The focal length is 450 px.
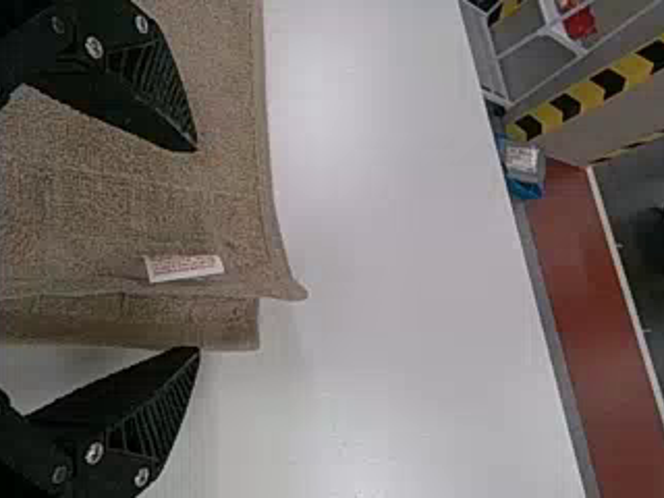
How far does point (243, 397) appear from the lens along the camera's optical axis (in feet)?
0.716

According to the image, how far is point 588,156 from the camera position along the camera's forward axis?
7.960 feet

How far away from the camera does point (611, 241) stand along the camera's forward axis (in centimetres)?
256.5

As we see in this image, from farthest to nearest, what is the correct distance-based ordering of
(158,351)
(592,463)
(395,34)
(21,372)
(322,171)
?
(592,463), (395,34), (322,171), (158,351), (21,372)

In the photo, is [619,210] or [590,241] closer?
[590,241]

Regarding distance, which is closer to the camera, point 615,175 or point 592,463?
point 592,463

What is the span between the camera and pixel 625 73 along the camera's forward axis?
1714mm

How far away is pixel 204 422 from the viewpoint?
20.5cm

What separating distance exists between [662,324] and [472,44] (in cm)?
214.2

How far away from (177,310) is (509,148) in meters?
1.968

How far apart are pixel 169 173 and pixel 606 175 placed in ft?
10.844

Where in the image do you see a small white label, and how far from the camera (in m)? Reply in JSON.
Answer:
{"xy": [183, 268], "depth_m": 0.210}

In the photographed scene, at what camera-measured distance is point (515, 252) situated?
15.42 inches

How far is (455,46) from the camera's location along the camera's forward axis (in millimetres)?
440

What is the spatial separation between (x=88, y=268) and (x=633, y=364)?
108.84 inches

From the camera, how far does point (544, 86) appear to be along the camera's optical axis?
1982mm

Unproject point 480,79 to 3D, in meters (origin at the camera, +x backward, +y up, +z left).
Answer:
(-1.993, 0.772, -0.677)

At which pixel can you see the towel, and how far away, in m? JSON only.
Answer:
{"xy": [131, 198], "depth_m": 0.217}

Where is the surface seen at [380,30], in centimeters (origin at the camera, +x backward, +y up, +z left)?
(-37.5, 18.5, -4.2)
